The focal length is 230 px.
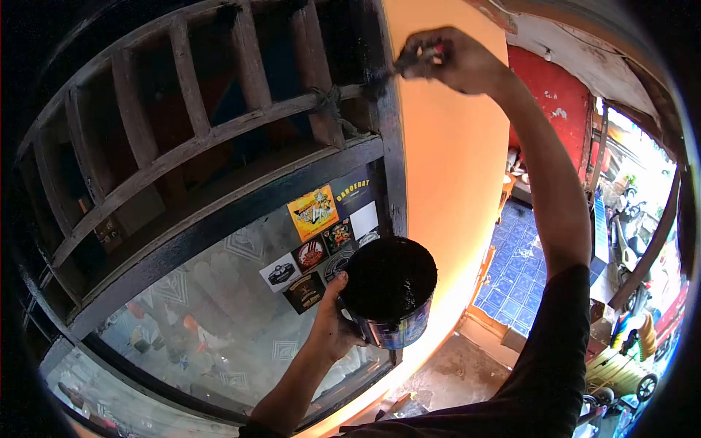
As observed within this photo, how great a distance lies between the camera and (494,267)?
80.18 inches

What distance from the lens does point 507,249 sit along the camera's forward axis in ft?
7.20

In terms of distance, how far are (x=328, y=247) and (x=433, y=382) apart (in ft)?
5.57

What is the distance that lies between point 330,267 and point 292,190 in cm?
17.4

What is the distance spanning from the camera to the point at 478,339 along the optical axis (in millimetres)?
1425

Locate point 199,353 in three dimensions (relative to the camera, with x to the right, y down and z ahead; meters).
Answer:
(-1.411, 1.217, 1.476)

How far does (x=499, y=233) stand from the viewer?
238.2 centimetres

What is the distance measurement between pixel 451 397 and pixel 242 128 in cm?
198.9

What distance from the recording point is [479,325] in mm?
1383

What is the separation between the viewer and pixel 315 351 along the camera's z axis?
27.9cm

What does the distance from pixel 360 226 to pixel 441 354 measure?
162.8cm

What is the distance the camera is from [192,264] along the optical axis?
30.8 centimetres

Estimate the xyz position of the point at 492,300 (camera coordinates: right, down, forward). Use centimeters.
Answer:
(136.7, 75.3, 176.9)

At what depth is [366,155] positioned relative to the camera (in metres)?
0.33

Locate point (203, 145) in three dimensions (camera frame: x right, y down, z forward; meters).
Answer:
(-0.152, -0.080, 0.186)

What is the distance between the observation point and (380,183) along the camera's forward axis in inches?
15.36
